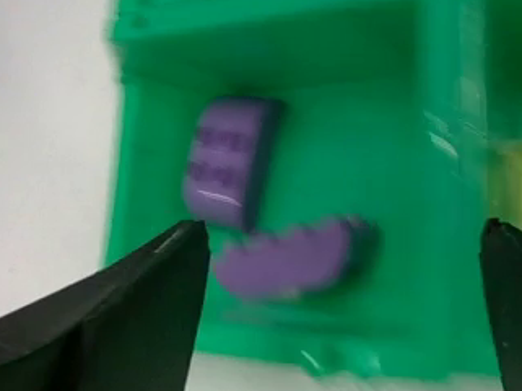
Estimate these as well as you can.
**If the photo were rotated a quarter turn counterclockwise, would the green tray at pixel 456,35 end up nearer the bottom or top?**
top

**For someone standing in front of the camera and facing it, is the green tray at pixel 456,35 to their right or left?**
left

